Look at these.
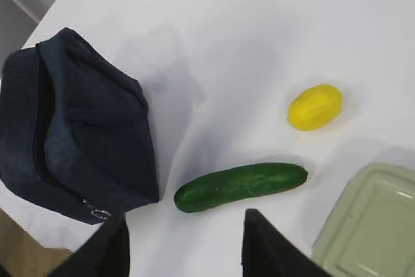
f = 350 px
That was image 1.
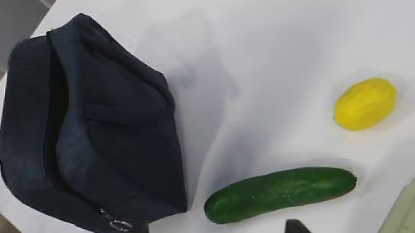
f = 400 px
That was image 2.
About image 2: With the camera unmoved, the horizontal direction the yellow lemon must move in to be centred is left.
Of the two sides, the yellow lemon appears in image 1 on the right.
